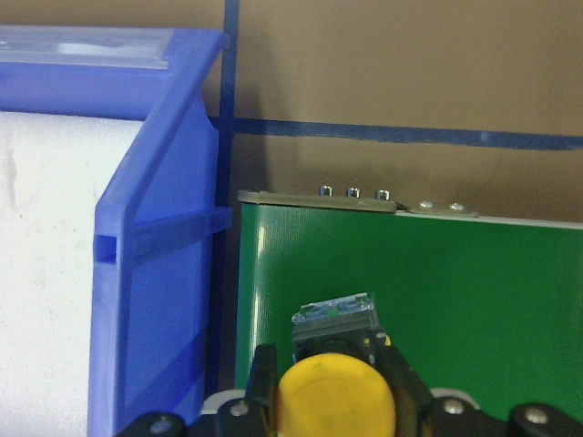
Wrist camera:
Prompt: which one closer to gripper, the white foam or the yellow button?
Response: The yellow button

